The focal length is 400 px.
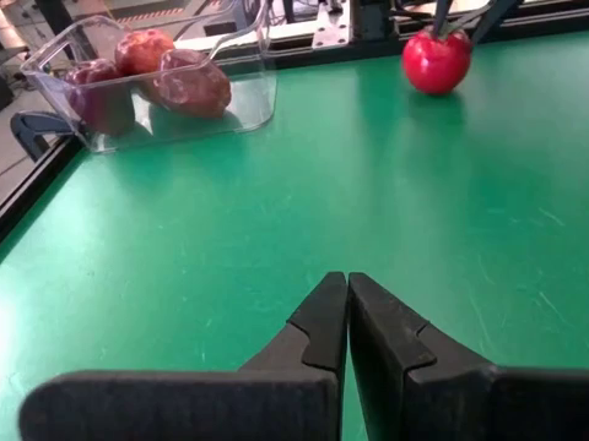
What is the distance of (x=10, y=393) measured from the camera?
268mm

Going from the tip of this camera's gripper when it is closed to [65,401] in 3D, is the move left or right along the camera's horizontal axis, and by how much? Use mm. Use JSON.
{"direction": "left", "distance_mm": 36}

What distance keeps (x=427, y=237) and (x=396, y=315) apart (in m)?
0.226

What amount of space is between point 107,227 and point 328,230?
21.0 centimetres

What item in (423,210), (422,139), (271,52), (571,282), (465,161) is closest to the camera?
(571,282)

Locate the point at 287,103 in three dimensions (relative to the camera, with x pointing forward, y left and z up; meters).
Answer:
(0.478, 0.008, 0.140)

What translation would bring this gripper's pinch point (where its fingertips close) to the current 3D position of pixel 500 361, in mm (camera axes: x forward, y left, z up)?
(105, -99, -59)

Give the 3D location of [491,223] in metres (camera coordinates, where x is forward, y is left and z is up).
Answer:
(0.285, -0.145, -0.002)

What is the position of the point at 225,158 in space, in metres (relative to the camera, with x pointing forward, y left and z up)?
(0.419, 0.072, 0.064)

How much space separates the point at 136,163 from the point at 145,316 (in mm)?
217

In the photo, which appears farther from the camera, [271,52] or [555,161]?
[271,52]

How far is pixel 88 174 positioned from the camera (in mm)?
453

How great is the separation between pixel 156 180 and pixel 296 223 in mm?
174

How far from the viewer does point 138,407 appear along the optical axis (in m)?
0.036

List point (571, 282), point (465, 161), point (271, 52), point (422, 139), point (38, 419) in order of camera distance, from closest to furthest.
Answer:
point (38, 419), point (571, 282), point (465, 161), point (422, 139), point (271, 52)

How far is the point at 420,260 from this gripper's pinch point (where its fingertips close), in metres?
0.182

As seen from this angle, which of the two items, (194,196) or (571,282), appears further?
(194,196)

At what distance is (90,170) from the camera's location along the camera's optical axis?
0.457 meters

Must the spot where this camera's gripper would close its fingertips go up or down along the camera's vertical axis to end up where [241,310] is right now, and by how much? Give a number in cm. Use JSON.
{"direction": "down", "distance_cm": 4.3}

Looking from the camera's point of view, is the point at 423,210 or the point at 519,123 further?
the point at 519,123

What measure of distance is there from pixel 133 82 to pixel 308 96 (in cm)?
19.4

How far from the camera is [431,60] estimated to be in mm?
391

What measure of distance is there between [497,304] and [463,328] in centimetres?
2.8

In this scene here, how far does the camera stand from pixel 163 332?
0.277m

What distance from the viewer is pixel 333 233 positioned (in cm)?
31.1

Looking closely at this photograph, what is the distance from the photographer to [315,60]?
0.539m

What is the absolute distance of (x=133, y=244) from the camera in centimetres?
35.1
